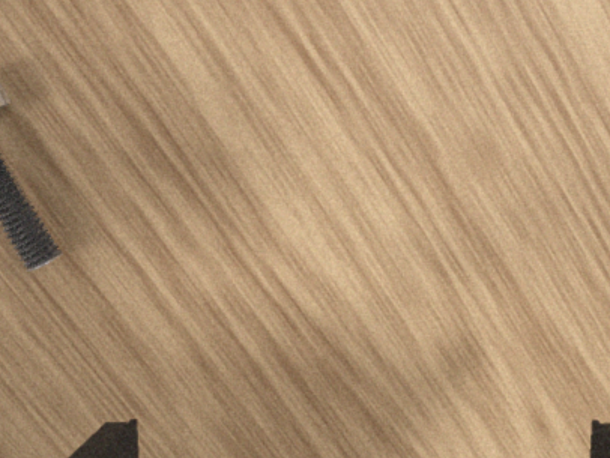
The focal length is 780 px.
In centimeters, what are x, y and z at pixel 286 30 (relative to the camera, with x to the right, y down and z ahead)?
(-0.5, -5.7, 22.7)

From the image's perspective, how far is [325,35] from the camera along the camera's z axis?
0.743 ft

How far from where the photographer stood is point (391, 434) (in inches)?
10.40

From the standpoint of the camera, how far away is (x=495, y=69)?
224 mm

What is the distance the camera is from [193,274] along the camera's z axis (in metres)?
0.253

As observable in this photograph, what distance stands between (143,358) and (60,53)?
10.0cm

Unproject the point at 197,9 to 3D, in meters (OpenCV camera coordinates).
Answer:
(-0.031, -0.063, 0.228)

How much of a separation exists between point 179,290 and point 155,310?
11 millimetres

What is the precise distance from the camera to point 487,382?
0.836ft

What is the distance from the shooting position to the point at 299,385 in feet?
0.858

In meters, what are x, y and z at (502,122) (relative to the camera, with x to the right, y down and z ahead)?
(0.059, -0.032, 0.229)

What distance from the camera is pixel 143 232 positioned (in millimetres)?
250

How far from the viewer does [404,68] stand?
8.93 inches

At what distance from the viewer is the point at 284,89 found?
232 mm
